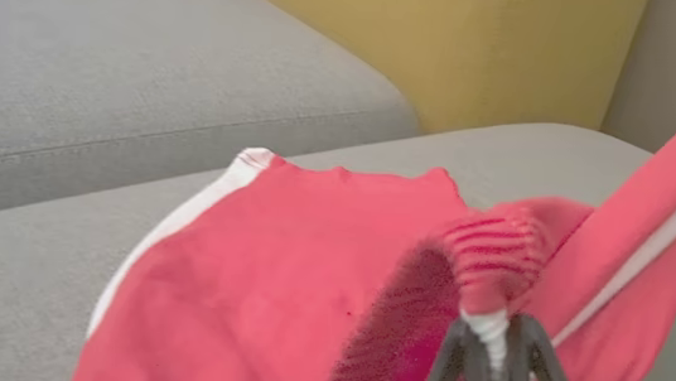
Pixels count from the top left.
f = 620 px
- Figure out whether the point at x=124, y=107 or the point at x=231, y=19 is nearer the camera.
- It's the point at x=124, y=107.
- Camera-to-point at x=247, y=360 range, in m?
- Looks like 0.240 metres.
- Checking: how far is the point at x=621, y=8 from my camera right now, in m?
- 0.776 metres.
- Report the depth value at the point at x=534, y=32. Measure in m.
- Close to 0.716 metres.
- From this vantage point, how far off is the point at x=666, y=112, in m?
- 0.832 metres, roughly.
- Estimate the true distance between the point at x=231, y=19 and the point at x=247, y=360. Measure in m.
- Somewhere around 0.595 metres.
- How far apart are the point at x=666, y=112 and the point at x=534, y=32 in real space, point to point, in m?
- Around 0.275 metres, point to point.
